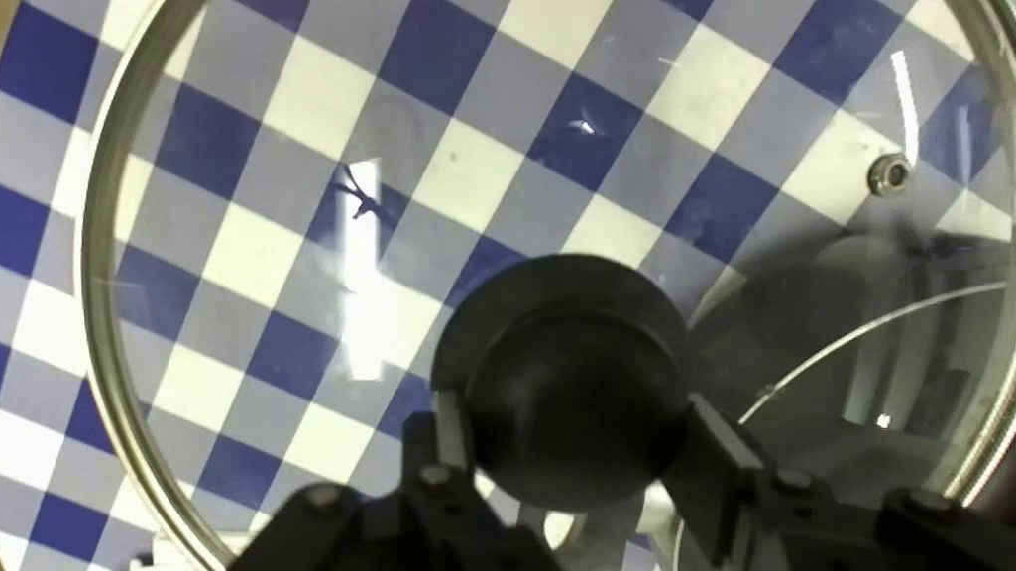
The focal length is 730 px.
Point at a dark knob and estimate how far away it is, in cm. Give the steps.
Position in the image: (573, 396)
Opposite edges: (511, 266), (632, 493)
Apparent span = √((632 − 511)² + (493 − 266)²) = 257 px
Physical span ≈ 5.6 cm
Distance = focal length × physical span ÷ apparent span = 730 × 5.6 ÷ 257 = 15.9 cm
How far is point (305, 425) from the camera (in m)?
0.428
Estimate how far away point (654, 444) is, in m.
0.151
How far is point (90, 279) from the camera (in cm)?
19.2
